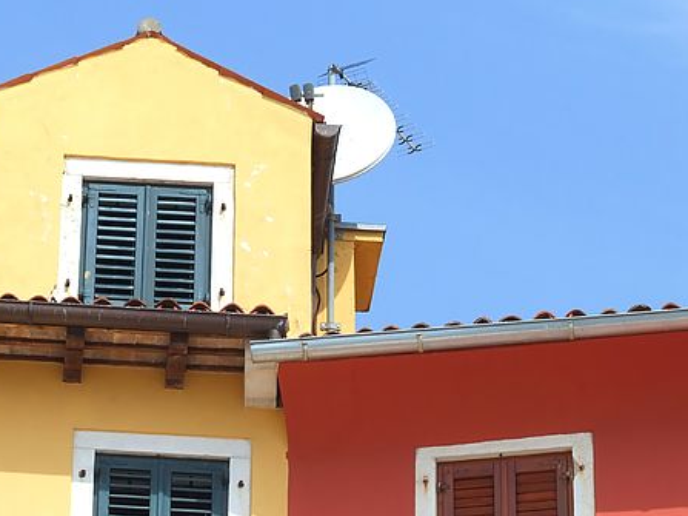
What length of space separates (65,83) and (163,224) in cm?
145

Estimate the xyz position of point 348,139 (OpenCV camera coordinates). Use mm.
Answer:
(40, -1026, 24478)

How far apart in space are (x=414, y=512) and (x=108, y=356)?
7.58ft

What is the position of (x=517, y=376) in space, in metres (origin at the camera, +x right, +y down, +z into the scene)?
(1.16, 0.79, 18.77)

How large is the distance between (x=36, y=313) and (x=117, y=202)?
285 cm

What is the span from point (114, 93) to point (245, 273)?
189 centimetres

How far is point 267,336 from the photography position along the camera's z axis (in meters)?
18.6

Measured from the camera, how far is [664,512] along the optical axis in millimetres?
18323

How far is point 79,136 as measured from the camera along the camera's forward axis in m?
21.5

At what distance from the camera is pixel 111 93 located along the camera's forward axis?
854 inches

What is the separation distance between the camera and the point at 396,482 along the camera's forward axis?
18739mm

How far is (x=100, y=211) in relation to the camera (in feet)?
69.4

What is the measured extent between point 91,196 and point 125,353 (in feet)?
8.46

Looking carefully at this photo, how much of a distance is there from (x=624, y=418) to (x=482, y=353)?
1.03 m

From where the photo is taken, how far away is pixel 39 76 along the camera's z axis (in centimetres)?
2165

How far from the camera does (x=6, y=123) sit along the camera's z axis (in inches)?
845

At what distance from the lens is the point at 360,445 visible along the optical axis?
62.0 ft

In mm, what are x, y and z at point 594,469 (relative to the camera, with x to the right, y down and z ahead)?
(1647, 1384, 18502)

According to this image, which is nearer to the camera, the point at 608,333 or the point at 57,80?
the point at 608,333
